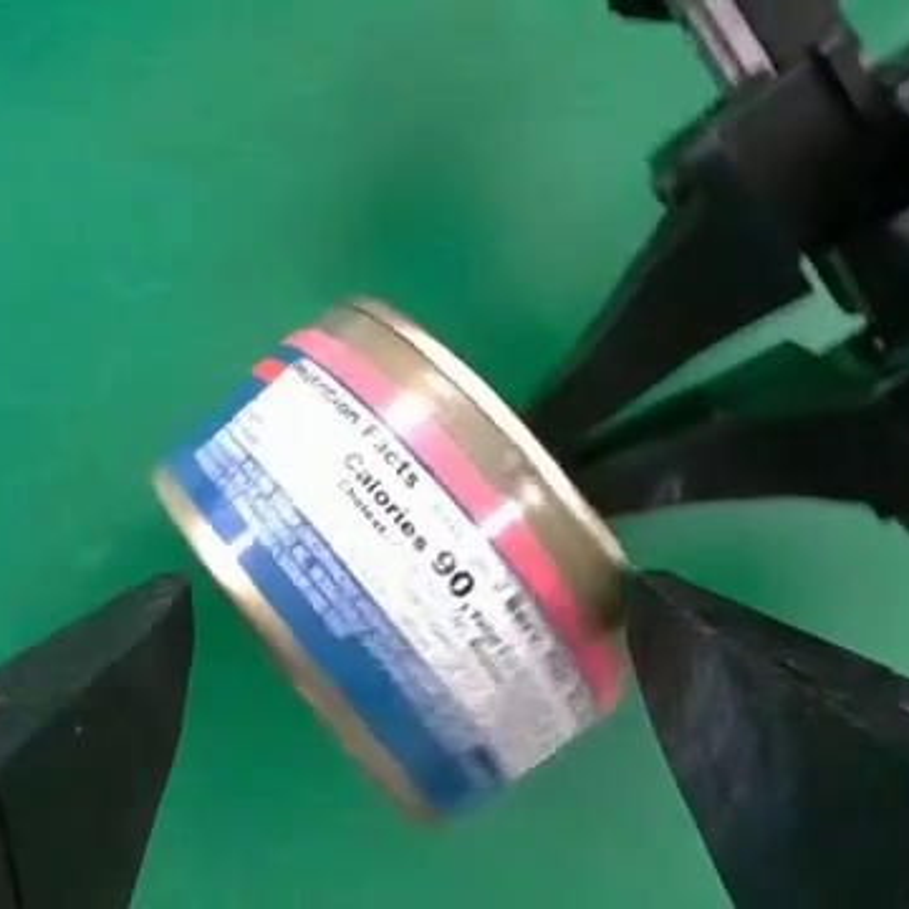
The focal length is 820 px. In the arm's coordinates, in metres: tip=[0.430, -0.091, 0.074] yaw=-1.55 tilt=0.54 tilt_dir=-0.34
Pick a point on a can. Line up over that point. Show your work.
Can: at (395, 594)
Where the gripper would land: (416, 605)
Offset right in the picture ≈ -0.004 m
Offset up in the picture ≈ 0.002 m
Picture right, in the arm's axes = (cos(yaw), sin(yaw)) = (cos(-1.55), sin(-1.55)) = (0.021, -1.000)
Picture up, in the arm's axes = (-sin(yaw), cos(yaw)) = (1.000, 0.021)
Move = offset right · picture right + offset up · picture up = -0.004 · (0.021, -1.000) + 0.002 · (1.000, 0.021) = (0.002, 0.004) m
New position = tip + move = (0.430, -0.091) + (0.002, 0.004) = (0.432, -0.087) m
Length of the move = √(0.002² + 0.004²) = 0.004 m
Lined up before the move (within 0.02 m)? 0.004 < 0.02, so yes
